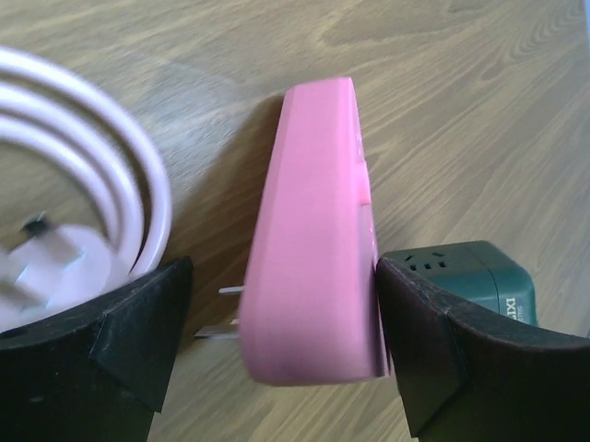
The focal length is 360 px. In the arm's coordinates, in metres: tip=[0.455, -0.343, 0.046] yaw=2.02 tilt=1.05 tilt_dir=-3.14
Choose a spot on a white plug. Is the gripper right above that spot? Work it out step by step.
White plug: at (47, 263)
Spot straight below the gripper: (283, 265)
Error right in the image ≈ -0.080 m
Error up in the image ≈ 0.004 m
Image right, in the arm's axes = (cos(yaw), sin(yaw)) = (cos(2.02), sin(2.02)) = (-0.434, 0.901)
Image up, in the arm's axes = (-sin(yaw), cos(yaw)) = (-0.901, -0.434)
Move = error right * image right + error up * image up = -0.080 * (-0.434, 0.901) + 0.004 * (-0.901, -0.434) = (0.031, -0.074) m
New position = tip + move = (0.455, -0.343) + (0.031, -0.074) = (0.486, -0.417) m
Length of the move = sqrt(0.031^2 + (-0.074)^2) = 0.080 m
Lined up (within 0.02 m)? 0.080 >= 0.02, so no
